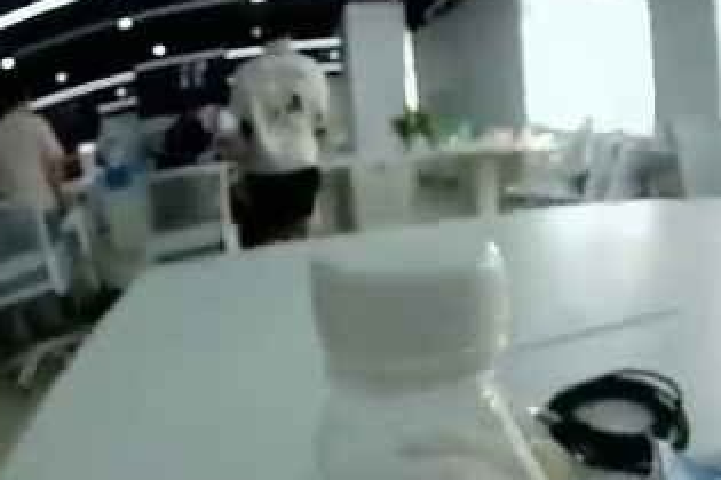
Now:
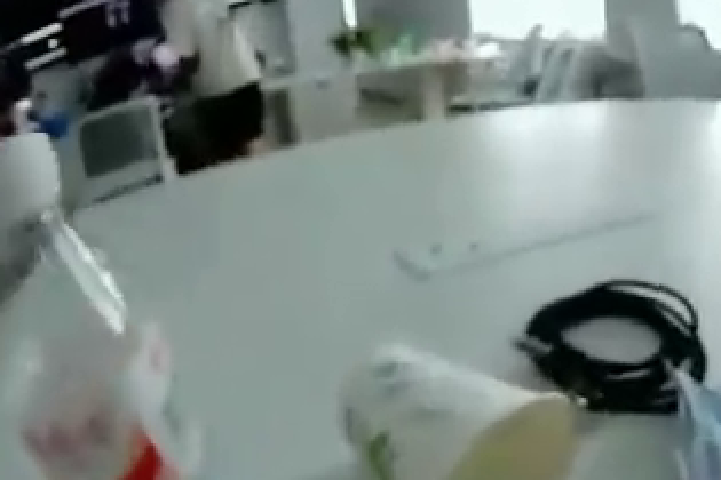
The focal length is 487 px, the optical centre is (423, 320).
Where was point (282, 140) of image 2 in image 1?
[340, 221]
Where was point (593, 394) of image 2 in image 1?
[591, 454]
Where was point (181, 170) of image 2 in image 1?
[244, 242]
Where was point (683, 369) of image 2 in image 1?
[667, 440]
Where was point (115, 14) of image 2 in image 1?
[187, 77]
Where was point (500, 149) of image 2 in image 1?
[543, 247]
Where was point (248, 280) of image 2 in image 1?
[319, 349]
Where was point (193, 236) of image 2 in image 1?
[267, 305]
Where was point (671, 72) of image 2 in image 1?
[710, 166]
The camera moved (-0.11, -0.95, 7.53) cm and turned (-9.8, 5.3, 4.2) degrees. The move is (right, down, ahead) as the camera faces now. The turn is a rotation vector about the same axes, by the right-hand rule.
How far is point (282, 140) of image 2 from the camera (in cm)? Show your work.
Same point in image 1: (340, 221)
Lens distortion: too large to triangulate
Estimated depth ≈ 276.1 cm
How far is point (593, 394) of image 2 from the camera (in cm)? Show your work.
Same point in image 1: (591, 454)
Lens distortion: too large to triangulate
Estimated depth ≈ 22.7 cm
